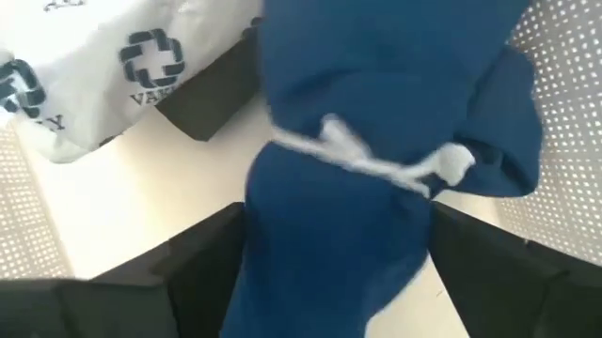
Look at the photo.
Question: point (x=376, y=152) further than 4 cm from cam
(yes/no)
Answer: yes

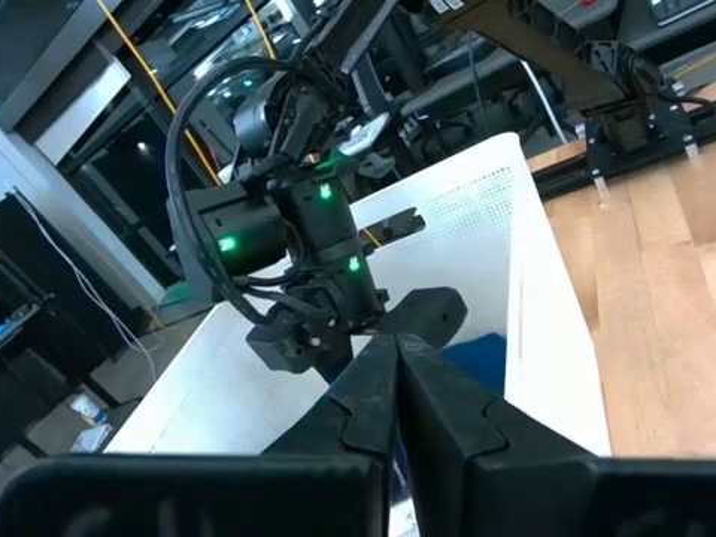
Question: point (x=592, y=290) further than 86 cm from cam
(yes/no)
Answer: no

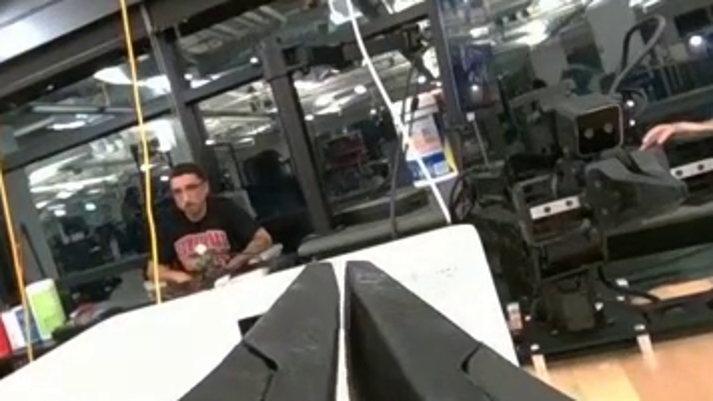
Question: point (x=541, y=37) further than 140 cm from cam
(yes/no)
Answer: yes

